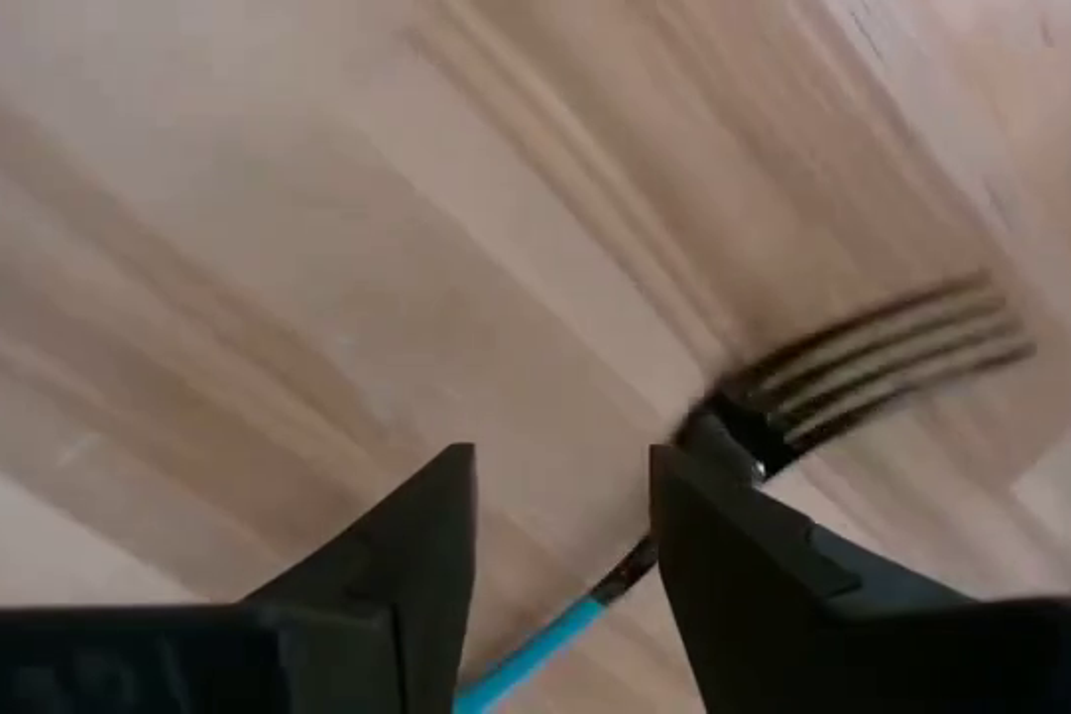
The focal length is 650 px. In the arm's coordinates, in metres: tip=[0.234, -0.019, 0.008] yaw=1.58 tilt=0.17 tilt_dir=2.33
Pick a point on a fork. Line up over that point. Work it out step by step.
Fork: at (937, 338)
Spot straight below the gripper: (547, 422)
Error right in the picture: about 0.089 m
Error up in the picture: about 0.014 m
Picture right, in the arm's axes = (cos(yaw), sin(yaw)) = (cos(1.58), sin(1.58)) = (-0.009, 1.000)
Picture up, in the arm's axes = (-sin(yaw), cos(yaw)) = (-1.000, -0.009)
Move = error right * picture right + error up * picture up = 0.089 * (-0.009, 1.000) + 0.014 * (-1.000, -0.009) = (-0.015, 0.089) m
Goal = tip + move = (0.234, -0.019) + (-0.015, 0.089) = (0.219, 0.070) m
Length of the move = sqrt((-0.015)^2 + 0.089^2) = 0.090 m
Already lined up (within 0.02 m)? 0.090 >= 0.02, so no
